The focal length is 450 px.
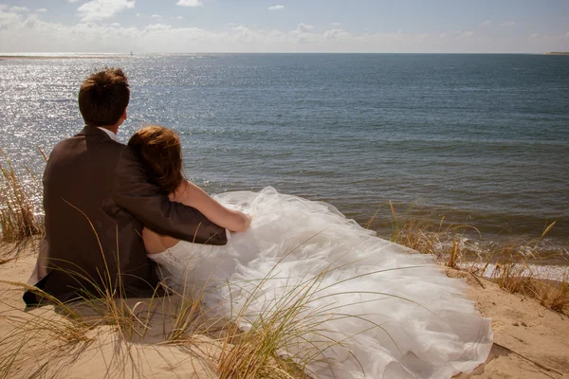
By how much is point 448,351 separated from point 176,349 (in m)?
1.79

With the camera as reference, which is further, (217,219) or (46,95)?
(46,95)

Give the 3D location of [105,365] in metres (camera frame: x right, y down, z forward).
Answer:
(-1.00, 0.98, 2.49)

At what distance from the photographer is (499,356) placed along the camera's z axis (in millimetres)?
3375

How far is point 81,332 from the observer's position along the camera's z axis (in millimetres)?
2805

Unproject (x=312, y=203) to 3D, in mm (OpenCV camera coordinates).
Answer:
(284, 140, 4527)

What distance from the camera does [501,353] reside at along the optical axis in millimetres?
3426

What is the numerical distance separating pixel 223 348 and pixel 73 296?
1.57 metres

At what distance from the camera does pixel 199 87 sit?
181 ft

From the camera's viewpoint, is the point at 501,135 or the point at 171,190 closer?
the point at 171,190

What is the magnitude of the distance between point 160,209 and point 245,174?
9.84m

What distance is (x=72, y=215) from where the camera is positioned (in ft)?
10.6

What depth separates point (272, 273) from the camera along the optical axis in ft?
11.6

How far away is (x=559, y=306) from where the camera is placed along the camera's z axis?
443 centimetres

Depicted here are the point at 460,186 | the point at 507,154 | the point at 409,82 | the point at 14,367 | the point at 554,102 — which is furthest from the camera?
the point at 409,82

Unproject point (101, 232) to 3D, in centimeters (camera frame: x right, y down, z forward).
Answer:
(-134, 32, 327)

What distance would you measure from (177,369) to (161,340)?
18.6 inches

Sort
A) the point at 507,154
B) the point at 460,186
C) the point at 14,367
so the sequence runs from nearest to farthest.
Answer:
the point at 14,367 < the point at 460,186 < the point at 507,154

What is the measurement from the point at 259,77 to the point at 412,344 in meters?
74.9

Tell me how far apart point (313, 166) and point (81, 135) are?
35.7ft

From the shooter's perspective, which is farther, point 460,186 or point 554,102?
point 554,102

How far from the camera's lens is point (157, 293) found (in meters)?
3.55

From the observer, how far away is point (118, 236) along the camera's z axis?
3.32 meters
